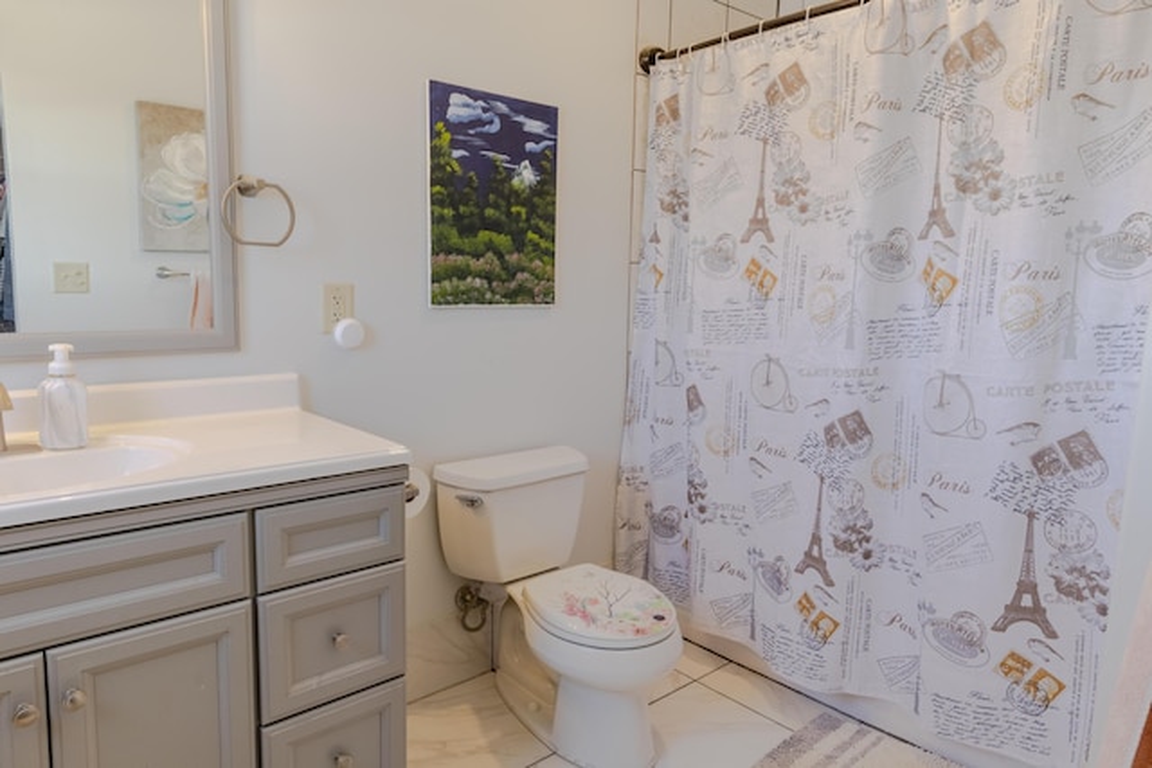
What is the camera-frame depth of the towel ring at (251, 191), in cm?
162.2
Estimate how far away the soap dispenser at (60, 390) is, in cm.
134.8
